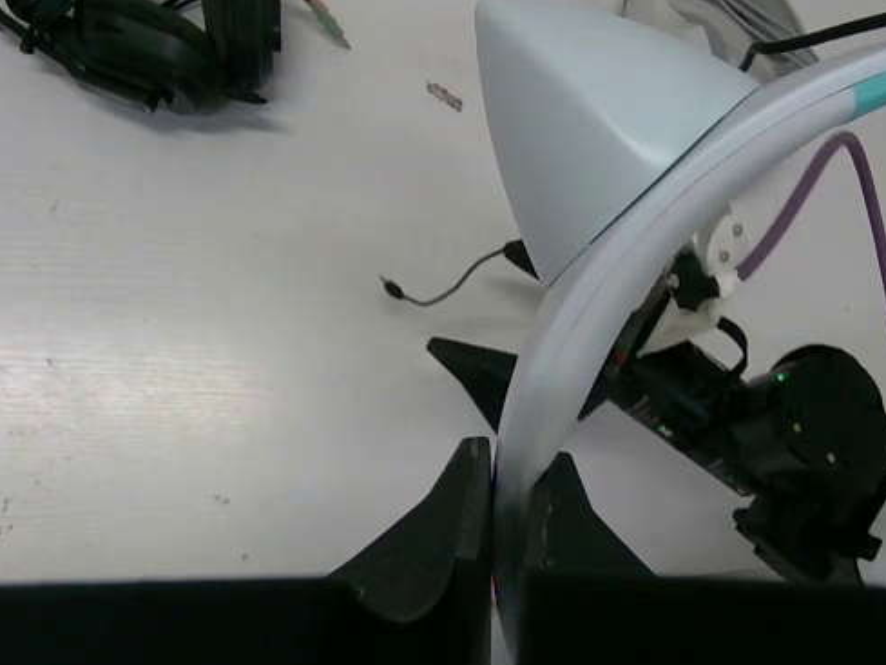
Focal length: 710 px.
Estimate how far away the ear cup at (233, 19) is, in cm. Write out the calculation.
True size ≈ 4.6 cm
Opposite edges: (205, 19), (279, 19)
Size in the image = 279 - 205 = 74 px
Distance from the camera = focal length × true size / size in the image = 710 × 4.6 / 74 = 44.1 cm
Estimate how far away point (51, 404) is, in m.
0.43
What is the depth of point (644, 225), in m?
0.11
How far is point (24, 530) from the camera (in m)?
0.42
